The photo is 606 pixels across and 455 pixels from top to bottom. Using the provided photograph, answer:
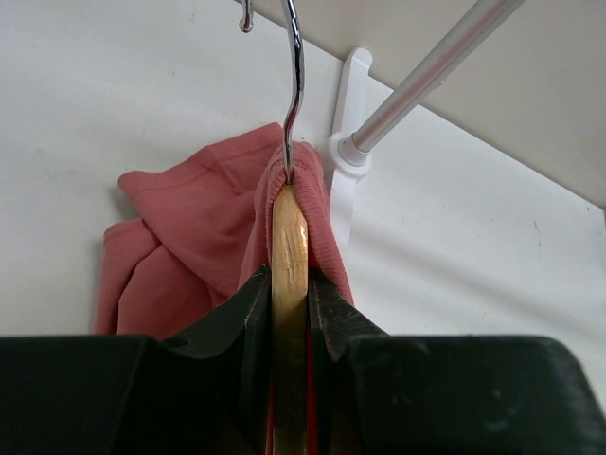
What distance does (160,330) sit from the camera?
0.849ft

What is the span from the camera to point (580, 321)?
49.7 centimetres

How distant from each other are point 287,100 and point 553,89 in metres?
0.364

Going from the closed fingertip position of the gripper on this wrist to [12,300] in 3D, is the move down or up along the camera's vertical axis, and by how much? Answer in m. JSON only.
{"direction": "down", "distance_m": 0.027}

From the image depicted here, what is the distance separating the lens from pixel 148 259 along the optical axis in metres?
0.272

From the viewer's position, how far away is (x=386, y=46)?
1.566ft

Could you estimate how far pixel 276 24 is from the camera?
1.538 ft

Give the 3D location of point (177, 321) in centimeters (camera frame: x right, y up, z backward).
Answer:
(-9.3, -6.4, -26.7)

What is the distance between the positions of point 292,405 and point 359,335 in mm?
43

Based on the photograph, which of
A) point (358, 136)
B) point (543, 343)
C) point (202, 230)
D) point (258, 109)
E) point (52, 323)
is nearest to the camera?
point (543, 343)

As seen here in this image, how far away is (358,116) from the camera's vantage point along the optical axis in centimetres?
43.1

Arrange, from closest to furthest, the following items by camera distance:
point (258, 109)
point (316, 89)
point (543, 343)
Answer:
point (543, 343) → point (258, 109) → point (316, 89)

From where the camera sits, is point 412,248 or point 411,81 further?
point 412,248

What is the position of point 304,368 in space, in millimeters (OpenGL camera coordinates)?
(0, -40, -110)

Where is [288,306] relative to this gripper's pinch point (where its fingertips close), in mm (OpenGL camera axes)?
(1, -6, 37)

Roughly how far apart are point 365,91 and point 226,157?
0.218 meters

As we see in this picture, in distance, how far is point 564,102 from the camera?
0.506 meters

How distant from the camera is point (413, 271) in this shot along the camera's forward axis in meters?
0.400

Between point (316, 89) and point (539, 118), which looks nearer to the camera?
point (316, 89)

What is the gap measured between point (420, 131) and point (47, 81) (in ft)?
1.393

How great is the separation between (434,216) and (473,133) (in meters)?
0.205

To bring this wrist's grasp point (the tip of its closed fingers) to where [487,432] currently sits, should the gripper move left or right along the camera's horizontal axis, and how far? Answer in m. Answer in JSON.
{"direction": "right", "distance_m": 0.020}

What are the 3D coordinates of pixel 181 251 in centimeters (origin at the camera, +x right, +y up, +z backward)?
(-9.4, -1.4, -28.0)

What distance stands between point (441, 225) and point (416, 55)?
0.741ft

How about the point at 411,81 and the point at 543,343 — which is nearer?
the point at 543,343

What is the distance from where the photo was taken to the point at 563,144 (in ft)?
1.846

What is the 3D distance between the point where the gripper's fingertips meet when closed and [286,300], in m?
0.037
